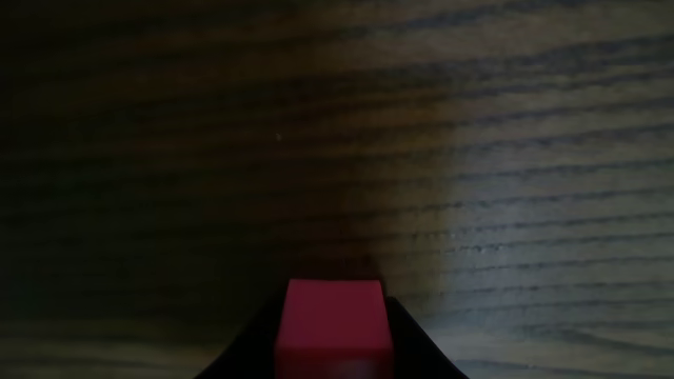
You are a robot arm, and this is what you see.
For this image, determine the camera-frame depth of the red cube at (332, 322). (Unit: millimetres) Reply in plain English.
Estimated at 78 mm.
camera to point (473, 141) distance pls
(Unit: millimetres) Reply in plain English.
I'd estimate 90 mm.
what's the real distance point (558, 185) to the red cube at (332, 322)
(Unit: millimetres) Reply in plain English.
Around 72 mm, point to point.
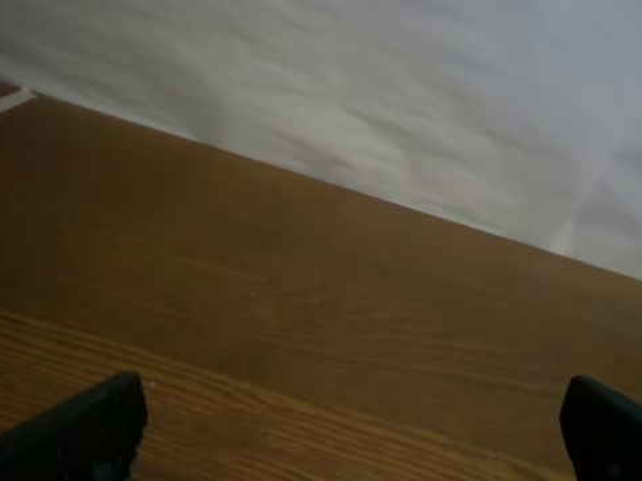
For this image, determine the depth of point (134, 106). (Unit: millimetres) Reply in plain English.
Estimated at 641 mm.
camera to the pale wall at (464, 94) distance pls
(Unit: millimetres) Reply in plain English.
I'd estimate 552 mm.
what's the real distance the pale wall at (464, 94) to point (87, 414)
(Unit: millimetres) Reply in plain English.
Around 568 mm, point to point.
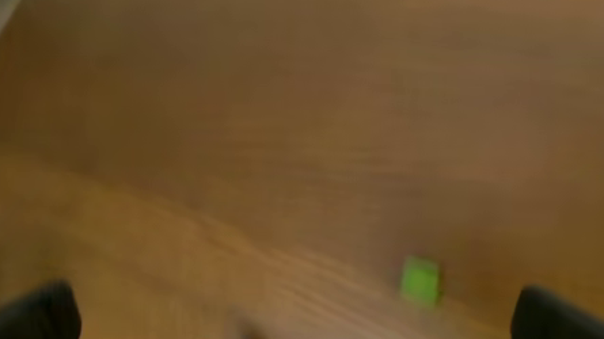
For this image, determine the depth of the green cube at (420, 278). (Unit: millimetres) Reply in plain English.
Estimated at 371 mm.
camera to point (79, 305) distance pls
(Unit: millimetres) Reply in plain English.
I'd estimate 481 mm.
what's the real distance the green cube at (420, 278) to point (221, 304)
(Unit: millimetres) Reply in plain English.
Around 192 mm, point to point.
